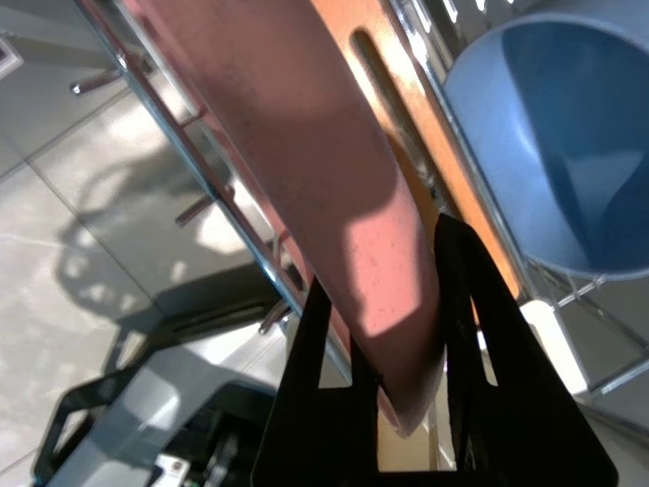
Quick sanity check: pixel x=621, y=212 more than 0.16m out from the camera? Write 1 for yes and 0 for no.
1
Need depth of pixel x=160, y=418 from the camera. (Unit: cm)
59.6cm
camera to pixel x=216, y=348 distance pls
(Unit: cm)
57.5cm
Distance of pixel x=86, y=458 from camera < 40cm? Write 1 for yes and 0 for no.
0
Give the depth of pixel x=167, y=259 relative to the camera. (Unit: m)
0.795m
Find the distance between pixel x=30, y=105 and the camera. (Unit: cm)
70.7cm
